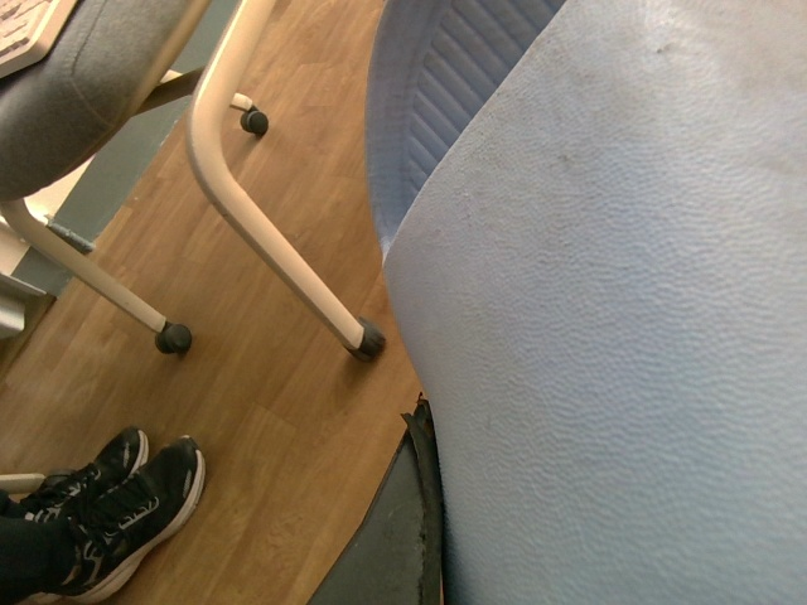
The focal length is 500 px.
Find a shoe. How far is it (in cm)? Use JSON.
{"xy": [116, 528], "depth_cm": 69.1}
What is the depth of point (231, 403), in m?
0.802
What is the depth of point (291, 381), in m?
0.756
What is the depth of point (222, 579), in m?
0.672
